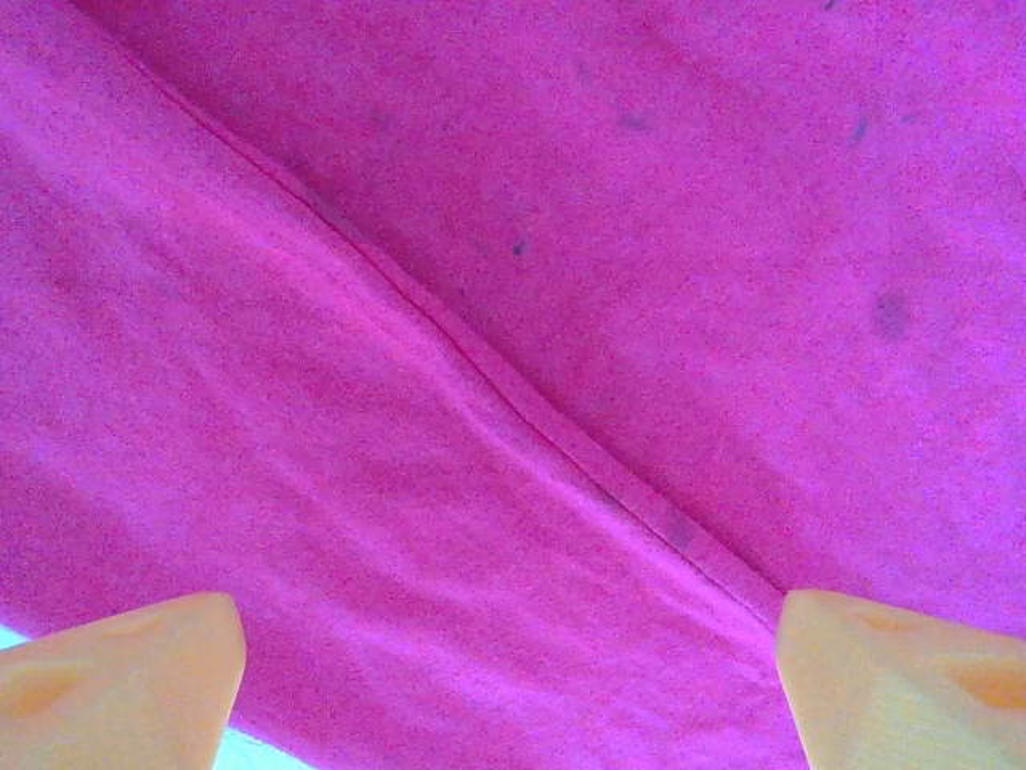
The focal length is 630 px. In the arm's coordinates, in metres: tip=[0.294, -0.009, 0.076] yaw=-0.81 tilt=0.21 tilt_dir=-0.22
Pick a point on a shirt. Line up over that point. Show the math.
Shirt: at (529, 289)
Going straight down, the gripper lands at: (462, 455)
Error right in the picture ≈ 0.015 m
Error up in the picture ≈ 0.039 m
Picture right, in the arm's axes = (cos(yaw), sin(yaw)) = (cos(-0.81), sin(-0.81)) = (0.689, -0.724)
Picture up, in the arm's axes = (-sin(yaw), cos(yaw)) = (0.724, 0.689)
Move = error right · picture right + error up · picture up = 0.015 · (0.689, -0.724) + 0.039 · (0.724, 0.689) = (0.039, 0.016) m
Goal = tip + move = (0.294, -0.009) + (0.039, 0.016) = (0.333, 0.007) m
Length of the move = √(0.039² + 0.016²) = 0.042 m
Lined up before moving (within 0.02 m)? 0.042 ≥ 0.02, so no
